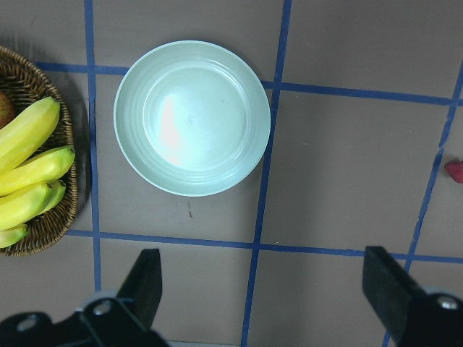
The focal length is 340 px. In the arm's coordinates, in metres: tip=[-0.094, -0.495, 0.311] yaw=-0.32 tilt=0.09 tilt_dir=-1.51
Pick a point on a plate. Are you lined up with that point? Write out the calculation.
Plate: pixel (192, 110)
Where the gripper would land: (243, 136)
Error right in the image ≈ -0.066 m
Error up in the image ≈ 0.037 m
Image right, in the arm's axes = (cos(yaw), sin(yaw)) = (cos(-0.32), sin(-0.32)) = (0.949, -0.315)
Image up, in the arm's axes = (-sin(yaw), cos(yaw)) = (0.315, 0.949)
Move = error right * image right + error up * image up = -0.066 * (0.949, -0.315) + 0.037 * (0.315, 0.949) = (-0.051, 0.056) m
New position = tip + move = (-0.094, -0.495) + (-0.051, 0.056) = (-0.145, -0.439) m
Length of the move = sqrt((-0.051)^2 + 0.056^2) = 0.076 m
Lined up (within 0.02 m)? 0.076 >= 0.02, so no
